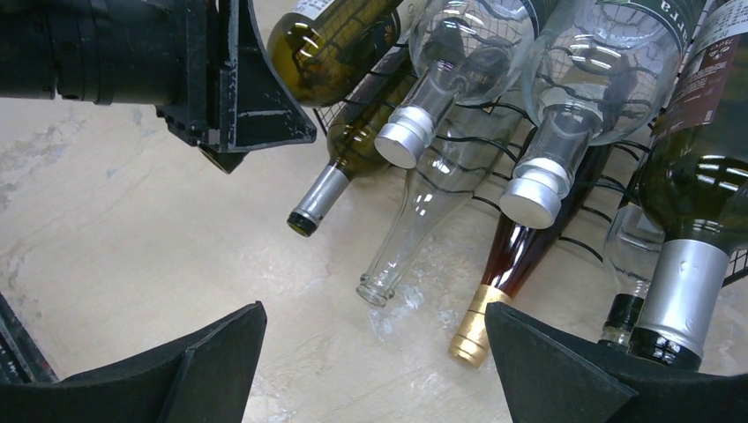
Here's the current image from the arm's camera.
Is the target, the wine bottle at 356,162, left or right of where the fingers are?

Left.

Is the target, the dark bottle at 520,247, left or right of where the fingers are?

Right.

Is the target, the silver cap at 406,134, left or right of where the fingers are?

Right.

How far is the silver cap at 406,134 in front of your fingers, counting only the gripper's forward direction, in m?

Looks like 0.136 m.

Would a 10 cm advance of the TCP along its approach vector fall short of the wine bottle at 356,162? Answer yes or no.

Yes.

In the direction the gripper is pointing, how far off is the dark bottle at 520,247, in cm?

13.2 cm.

